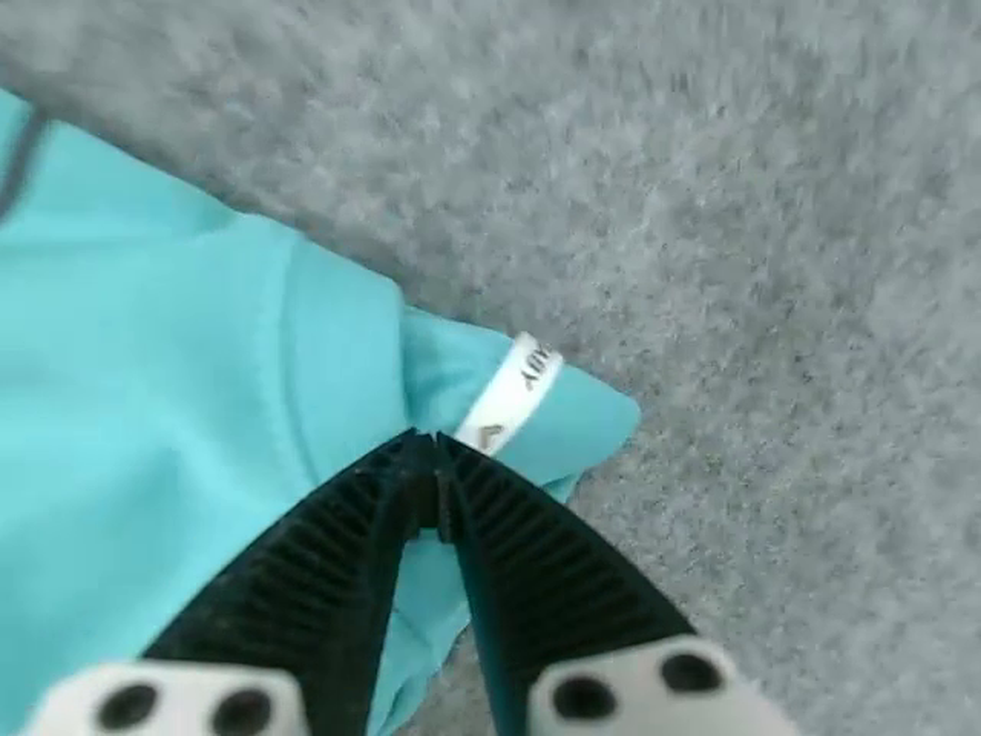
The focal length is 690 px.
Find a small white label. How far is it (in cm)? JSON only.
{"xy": [514, 391], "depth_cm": 13.3}
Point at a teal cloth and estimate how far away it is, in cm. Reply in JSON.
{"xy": [169, 399], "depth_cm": 12.8}
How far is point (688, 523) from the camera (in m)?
0.177
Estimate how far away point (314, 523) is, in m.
0.104
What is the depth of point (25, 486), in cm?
12.7
